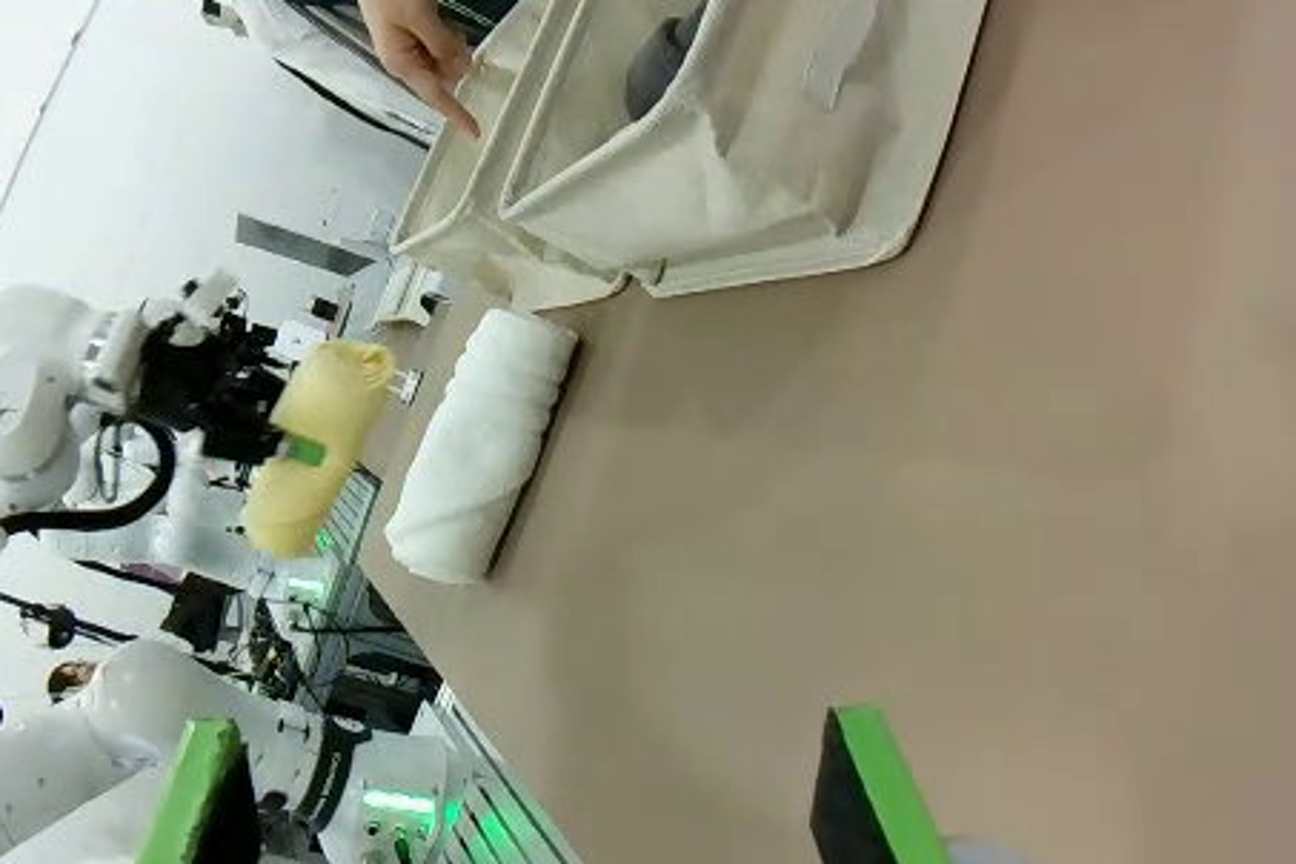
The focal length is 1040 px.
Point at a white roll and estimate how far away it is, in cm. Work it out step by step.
Pixel: (479, 444)
Opposite edges: (421, 576), (539, 318)
Size in pixels = sqrt((539 - 421)^2 + (576 - 318)^2) = 284 px
Actual size: about 20.9 cm
Distance from the camera = focal length * actual size / size in pixels = 1040 * 20.9 / 284 = 76.5 cm
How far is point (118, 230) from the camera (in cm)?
424.3
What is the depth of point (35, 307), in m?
0.857
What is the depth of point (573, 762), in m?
0.554
